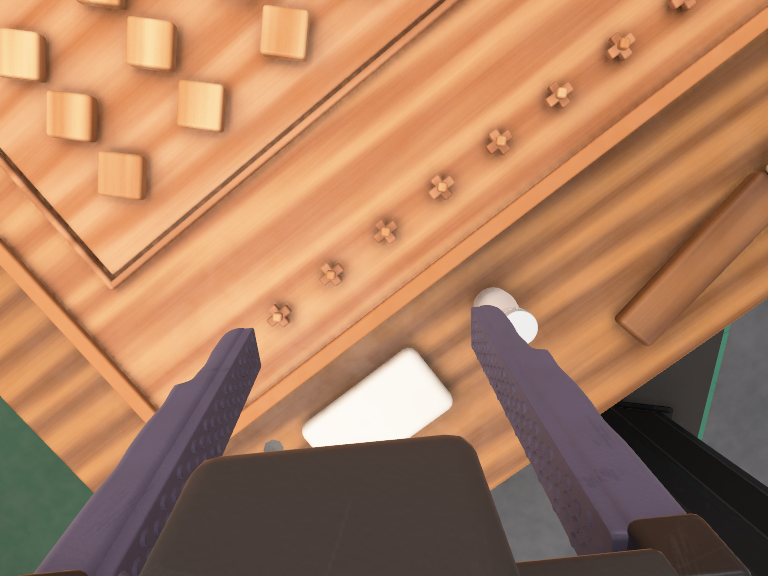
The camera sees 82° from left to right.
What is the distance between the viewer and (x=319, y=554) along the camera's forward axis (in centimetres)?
3.6

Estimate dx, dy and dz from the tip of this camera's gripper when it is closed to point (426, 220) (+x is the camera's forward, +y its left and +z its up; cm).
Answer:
(30.2, -5.3, 9.1)

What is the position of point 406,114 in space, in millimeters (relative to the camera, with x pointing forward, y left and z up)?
(453, -23, 179)

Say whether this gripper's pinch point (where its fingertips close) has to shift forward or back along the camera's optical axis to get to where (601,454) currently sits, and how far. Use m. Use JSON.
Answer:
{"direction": "back", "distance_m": 0.081}

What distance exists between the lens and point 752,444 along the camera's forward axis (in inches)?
51.60

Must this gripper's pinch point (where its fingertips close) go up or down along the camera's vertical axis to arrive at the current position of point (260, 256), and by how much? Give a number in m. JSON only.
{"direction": "up", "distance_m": 0.053}

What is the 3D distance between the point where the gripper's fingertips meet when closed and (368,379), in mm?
352

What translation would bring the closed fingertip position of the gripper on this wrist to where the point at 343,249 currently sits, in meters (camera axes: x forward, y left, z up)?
(0.307, 0.036, 0.060)

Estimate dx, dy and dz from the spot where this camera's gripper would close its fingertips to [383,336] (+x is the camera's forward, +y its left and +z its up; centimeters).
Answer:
(35.3, -0.7, -3.9)

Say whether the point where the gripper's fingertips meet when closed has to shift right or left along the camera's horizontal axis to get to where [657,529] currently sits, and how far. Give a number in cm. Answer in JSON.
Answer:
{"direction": "right", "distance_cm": 5.0}

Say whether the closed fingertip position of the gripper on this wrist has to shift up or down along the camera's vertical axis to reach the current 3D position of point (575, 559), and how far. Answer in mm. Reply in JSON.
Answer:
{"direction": "down", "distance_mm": 16}

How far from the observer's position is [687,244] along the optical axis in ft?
1.610

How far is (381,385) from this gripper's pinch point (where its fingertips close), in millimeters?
348

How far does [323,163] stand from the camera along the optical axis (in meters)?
0.461

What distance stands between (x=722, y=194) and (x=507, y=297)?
27.7cm

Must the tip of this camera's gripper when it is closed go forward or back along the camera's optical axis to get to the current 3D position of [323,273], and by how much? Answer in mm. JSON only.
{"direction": "forward", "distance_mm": 312}

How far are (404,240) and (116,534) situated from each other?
1.351 feet

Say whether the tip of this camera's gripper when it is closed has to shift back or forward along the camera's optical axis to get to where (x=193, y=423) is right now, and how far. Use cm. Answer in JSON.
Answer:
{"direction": "back", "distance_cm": 5.8}

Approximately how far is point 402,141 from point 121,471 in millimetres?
417

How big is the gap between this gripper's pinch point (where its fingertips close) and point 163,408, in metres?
0.073
